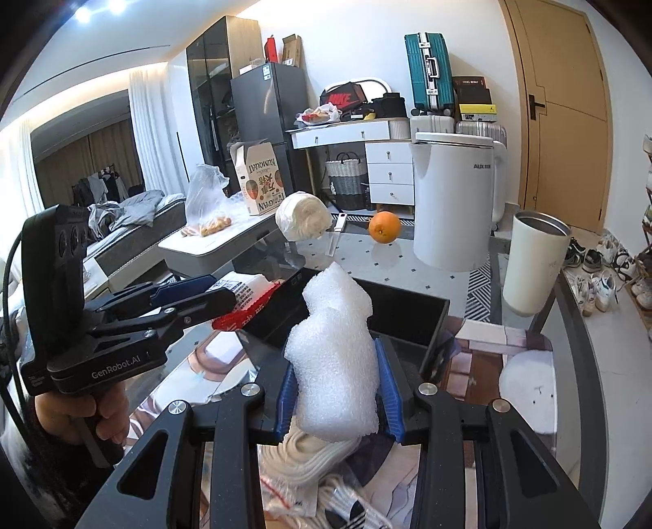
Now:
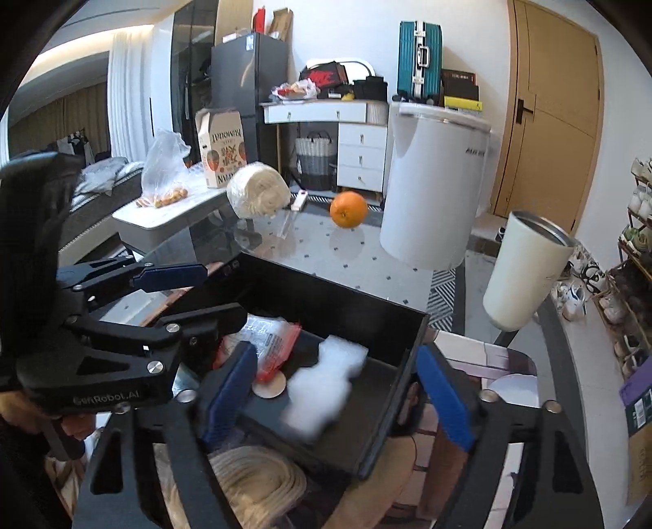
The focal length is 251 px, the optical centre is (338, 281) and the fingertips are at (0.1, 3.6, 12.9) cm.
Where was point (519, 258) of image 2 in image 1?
[525, 252]
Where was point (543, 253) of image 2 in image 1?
[543, 245]
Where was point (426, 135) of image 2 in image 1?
[440, 157]
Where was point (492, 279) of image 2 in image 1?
[507, 274]
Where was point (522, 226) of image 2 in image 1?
[523, 225]
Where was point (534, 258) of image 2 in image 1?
[537, 251]
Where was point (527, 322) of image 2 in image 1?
[542, 308]
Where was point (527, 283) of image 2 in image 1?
[534, 273]
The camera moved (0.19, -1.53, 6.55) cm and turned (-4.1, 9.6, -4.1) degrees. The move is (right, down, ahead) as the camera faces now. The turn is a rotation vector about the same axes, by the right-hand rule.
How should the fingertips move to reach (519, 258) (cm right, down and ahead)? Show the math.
Same point in image 1: (525, 252)
Lens distortion: too large to triangulate
Depth ≈ 20.1 cm
Right of the camera ≈ 18.1 cm
Down from the camera ≈ -2.4 cm
From the fingertips = (right, down, depth) - fingertips = (18.1, -2.4, 20.1) - (0.1, 3.6, 12.9) = (18.0, -6.0, 7.2) cm
Between the fingers? no
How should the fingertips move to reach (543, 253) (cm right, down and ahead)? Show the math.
Same point in image 1: (543, 245)
Lens distortion: too large to triangulate
Depth ≈ 17.5 cm
Right of the camera ≈ 19.3 cm
Down from the camera ≈ -2.7 cm
From the fingertips = (right, down, depth) - fingertips = (19.3, -2.7, 17.5) - (0.1, 3.6, 12.9) = (19.2, -6.3, 4.6) cm
Between the fingers? no
